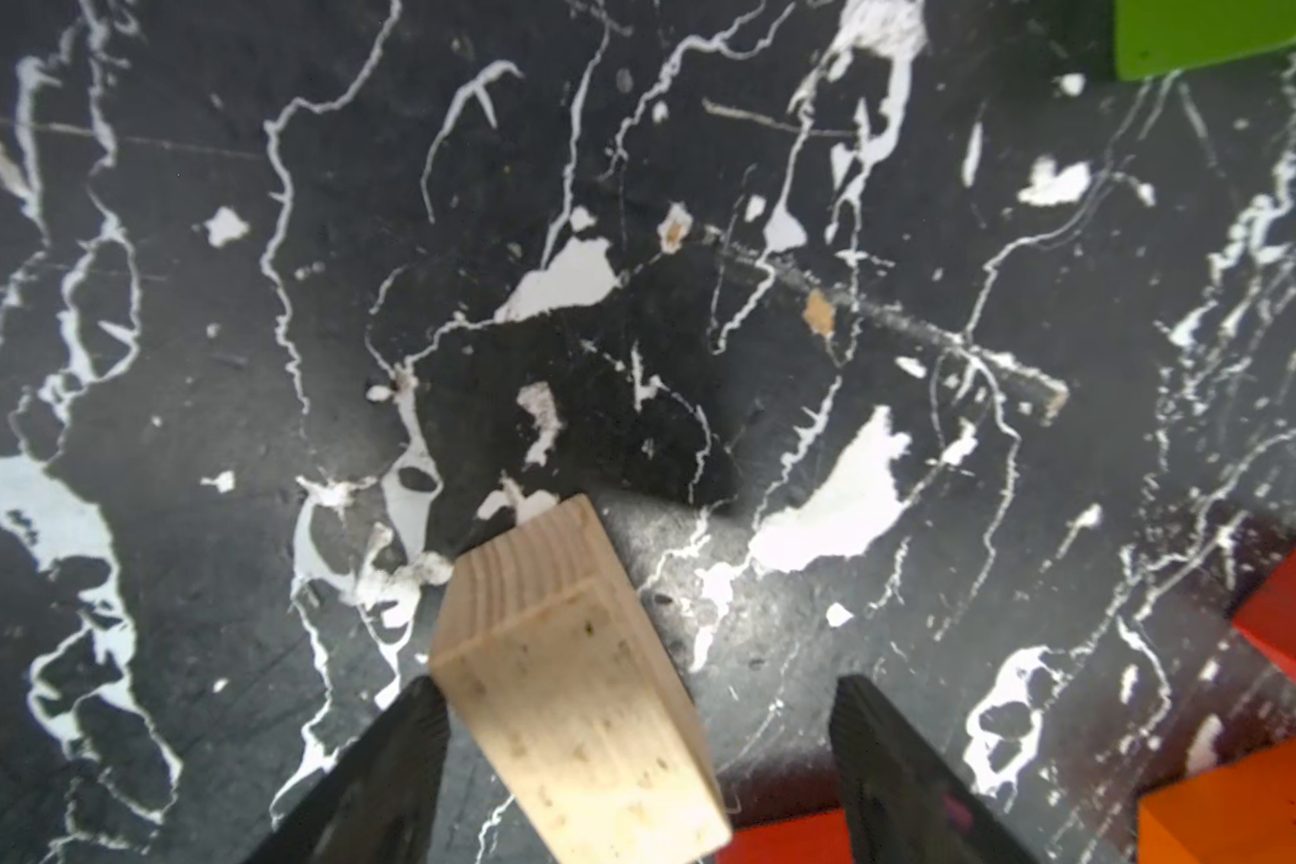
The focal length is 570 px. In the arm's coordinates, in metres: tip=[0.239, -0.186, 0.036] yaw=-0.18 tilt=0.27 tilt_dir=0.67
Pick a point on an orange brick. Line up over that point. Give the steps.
Orange brick: pixel (1284, 828)
Going straight down, the gripper lands at: (645, 710)
Gap right in the picture ≈ 0.169 m
Gap up in the picture ≈ -0.066 m
Picture right, in the arm's axes = (cos(yaw), sin(yaw)) = (cos(-0.18), sin(-0.18)) = (0.984, -0.179)
Picture up, in the arm's axes = (-sin(yaw), cos(yaw)) = (0.179, 0.984)
Move = gap right × picture right + gap up × picture up = 0.169 × (0.984, -0.179) + (-0.066) × (0.179, 0.984) = (0.154, -0.095) m
New position = tip + move = (0.239, -0.186) + (0.154, -0.095) = (0.393, -0.281) m
Length of the move = √(0.154² + (-0.095)²) = 0.181 m
Lined up before moving (within 0.02 m)? 0.181 ≥ 0.02, so no
